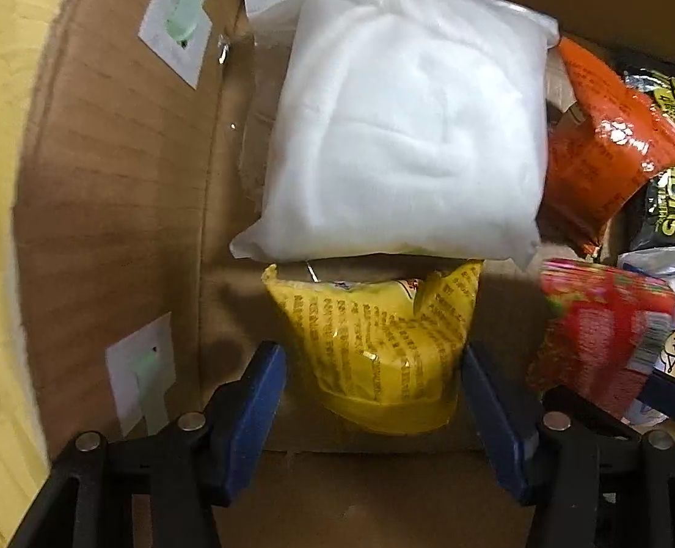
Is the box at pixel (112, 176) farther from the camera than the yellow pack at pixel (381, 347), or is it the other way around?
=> the yellow pack
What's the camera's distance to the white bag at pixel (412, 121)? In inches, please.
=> approx. 3.7 inches
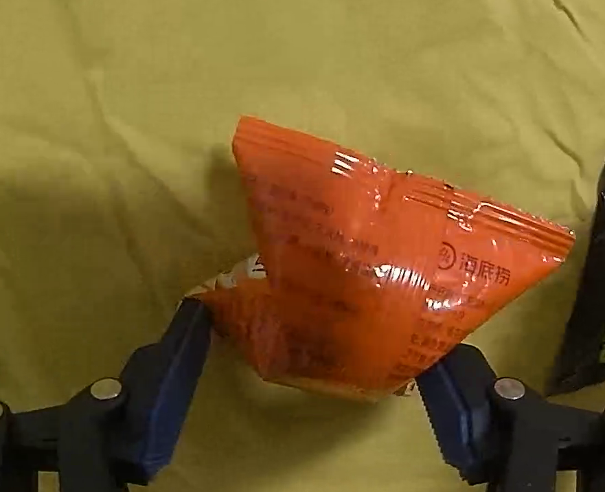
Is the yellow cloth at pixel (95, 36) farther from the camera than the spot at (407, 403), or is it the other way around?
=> the spot at (407, 403)
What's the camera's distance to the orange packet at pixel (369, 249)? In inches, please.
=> approx. 2.8 inches
